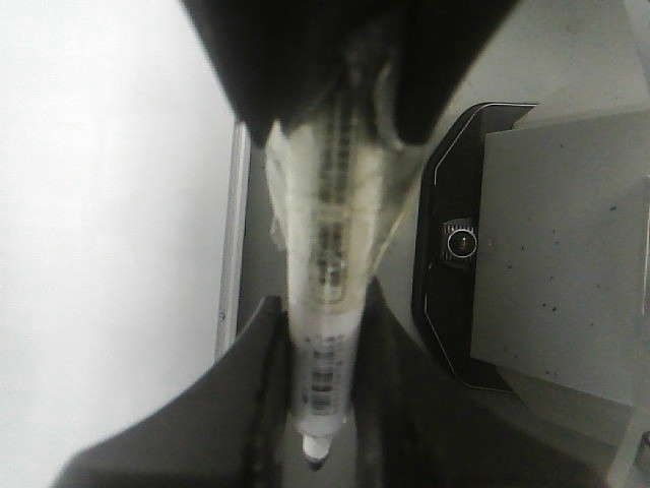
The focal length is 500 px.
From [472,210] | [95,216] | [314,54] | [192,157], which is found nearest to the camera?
[314,54]

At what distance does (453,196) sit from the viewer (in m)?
0.840

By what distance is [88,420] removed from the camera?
0.987ft

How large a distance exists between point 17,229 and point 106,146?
67 mm

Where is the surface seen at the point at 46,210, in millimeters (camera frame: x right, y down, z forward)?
(-154, -7, 279)

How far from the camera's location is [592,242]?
1.716 ft

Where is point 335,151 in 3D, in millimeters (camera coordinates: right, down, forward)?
(1, -10, 72)

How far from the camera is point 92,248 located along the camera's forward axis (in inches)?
11.73

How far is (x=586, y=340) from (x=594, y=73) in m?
0.626

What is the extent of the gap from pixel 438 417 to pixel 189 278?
294 millimetres

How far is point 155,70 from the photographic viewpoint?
32.5 centimetres

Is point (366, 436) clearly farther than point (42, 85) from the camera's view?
No

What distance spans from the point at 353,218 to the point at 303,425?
57 mm

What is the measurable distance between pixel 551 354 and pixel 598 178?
0.658 feet

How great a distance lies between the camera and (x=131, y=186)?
31.4cm

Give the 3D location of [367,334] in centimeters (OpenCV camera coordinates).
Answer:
(0.9, 2.3, 10.4)

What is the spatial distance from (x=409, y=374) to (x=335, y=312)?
0.018 meters

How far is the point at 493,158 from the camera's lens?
76.4 cm

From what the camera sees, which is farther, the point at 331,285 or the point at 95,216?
the point at 95,216

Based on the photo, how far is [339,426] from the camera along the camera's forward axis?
115 mm

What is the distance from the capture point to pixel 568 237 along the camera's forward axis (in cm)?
56.2

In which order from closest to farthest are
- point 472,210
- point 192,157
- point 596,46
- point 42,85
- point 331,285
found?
1. point 331,285
2. point 42,85
3. point 192,157
4. point 472,210
5. point 596,46

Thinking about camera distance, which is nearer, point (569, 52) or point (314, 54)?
point (314, 54)
